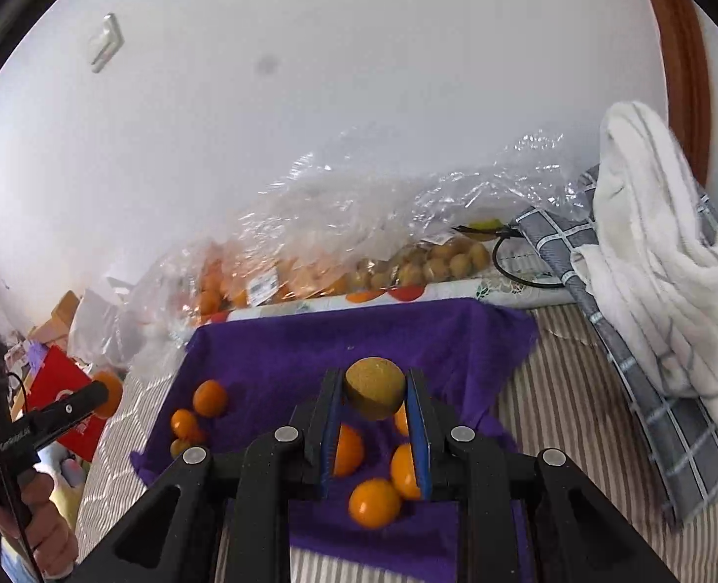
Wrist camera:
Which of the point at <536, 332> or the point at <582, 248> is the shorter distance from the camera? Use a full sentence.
Of the point at <536, 332> and the point at <582, 248>, the lower depth value goes to the point at <582, 248>.
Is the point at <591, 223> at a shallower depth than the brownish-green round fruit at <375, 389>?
no
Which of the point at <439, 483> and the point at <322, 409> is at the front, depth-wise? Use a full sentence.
Between the point at <439, 483> and the point at <322, 409>, the lens is nearest to the point at <439, 483>.
